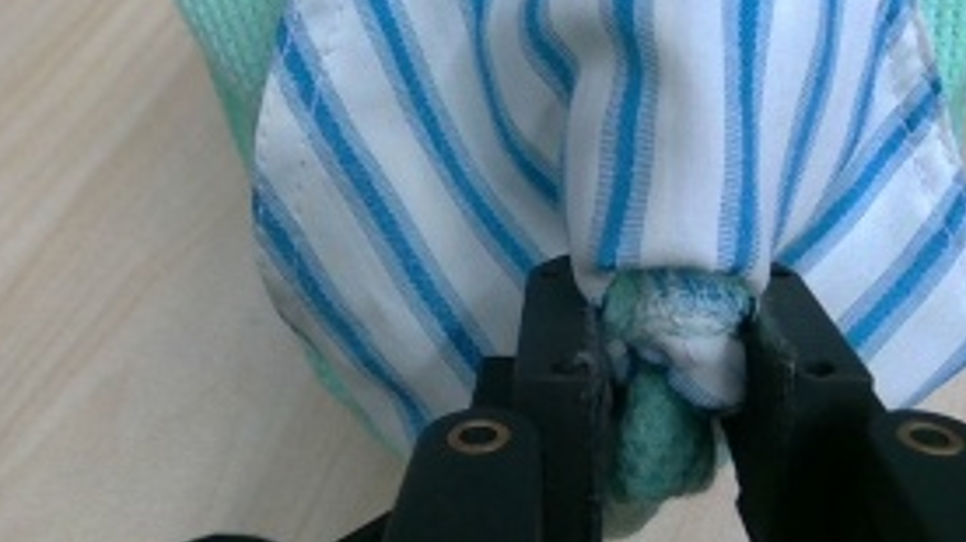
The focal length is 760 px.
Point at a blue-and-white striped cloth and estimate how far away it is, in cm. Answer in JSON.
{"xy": [680, 54], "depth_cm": 8.4}
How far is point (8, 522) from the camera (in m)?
0.151
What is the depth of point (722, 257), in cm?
8.8
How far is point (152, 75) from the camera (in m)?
0.182
